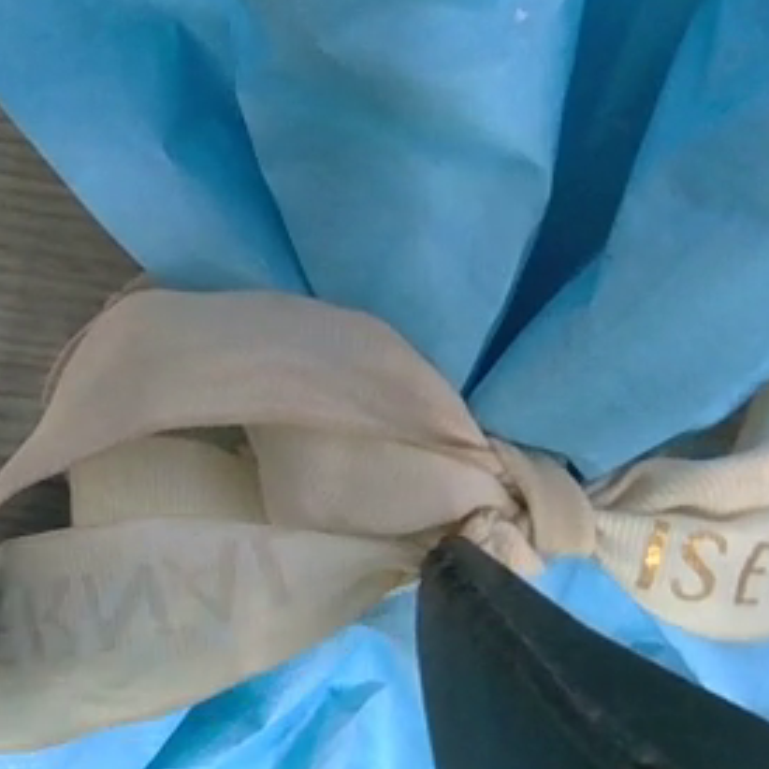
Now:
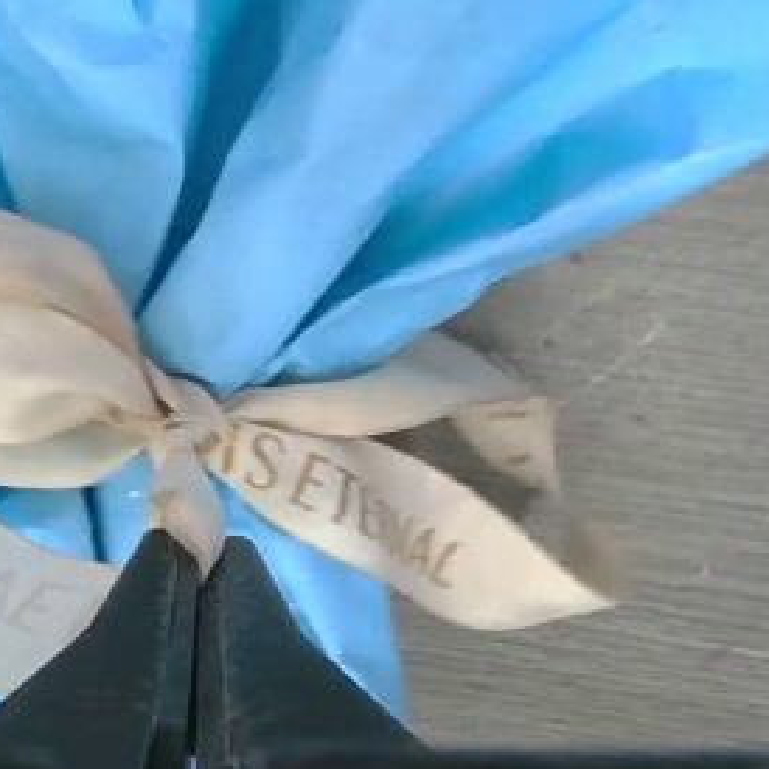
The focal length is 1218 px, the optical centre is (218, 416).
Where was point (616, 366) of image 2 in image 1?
hidden
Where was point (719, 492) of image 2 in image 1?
out of view
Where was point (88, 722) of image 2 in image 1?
on the gripper
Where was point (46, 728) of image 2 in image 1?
on the gripper
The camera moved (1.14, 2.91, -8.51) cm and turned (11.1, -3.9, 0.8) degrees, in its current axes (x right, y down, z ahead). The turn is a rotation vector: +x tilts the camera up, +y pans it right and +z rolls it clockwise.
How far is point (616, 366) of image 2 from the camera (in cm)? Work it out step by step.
In image 1: hidden, so can't triangulate
Depth ≈ 27.7 cm
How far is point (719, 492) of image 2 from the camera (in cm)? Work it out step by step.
In image 1: out of view, so can't triangulate
Depth ≈ 28.3 cm
